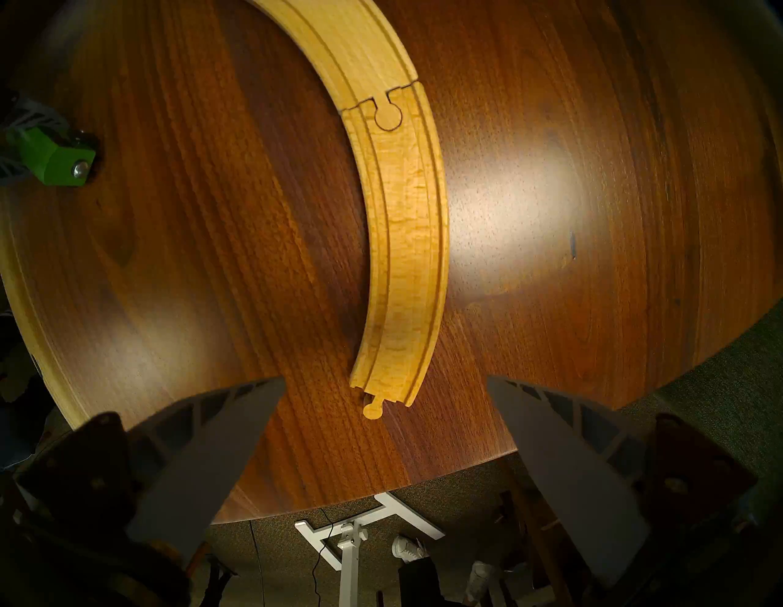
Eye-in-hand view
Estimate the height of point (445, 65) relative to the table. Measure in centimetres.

0.0 cm.

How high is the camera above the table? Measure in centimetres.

16.0 cm.

